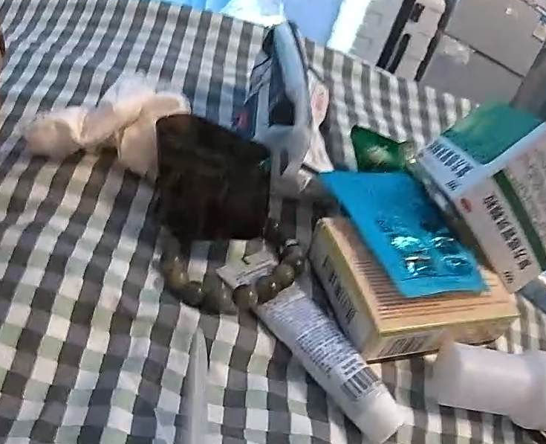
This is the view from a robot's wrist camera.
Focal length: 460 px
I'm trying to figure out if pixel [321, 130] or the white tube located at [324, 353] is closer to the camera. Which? the white tube located at [324, 353]
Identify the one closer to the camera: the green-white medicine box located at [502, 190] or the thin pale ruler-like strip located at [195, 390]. the thin pale ruler-like strip
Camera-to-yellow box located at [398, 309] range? 0.202 metres
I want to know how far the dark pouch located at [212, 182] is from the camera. 0.212 metres
